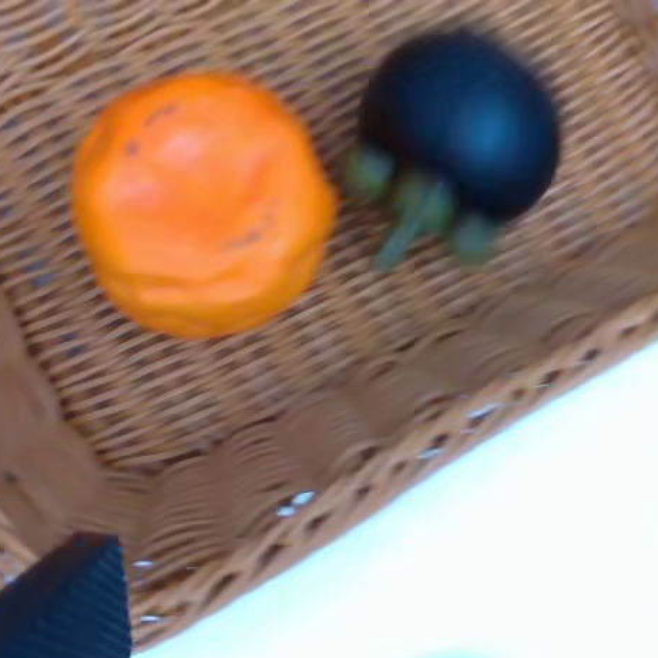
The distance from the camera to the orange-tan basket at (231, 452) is 28 cm.
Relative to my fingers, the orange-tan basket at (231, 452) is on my left.
